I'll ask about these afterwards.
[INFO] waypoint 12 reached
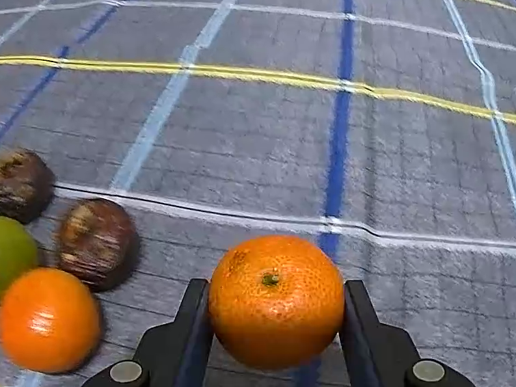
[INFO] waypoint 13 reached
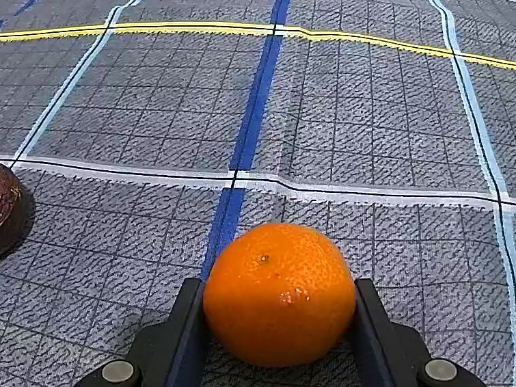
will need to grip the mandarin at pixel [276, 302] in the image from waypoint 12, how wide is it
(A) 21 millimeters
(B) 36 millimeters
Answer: B
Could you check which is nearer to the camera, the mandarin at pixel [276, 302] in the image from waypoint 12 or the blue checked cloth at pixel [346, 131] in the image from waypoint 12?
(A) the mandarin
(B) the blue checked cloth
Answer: A
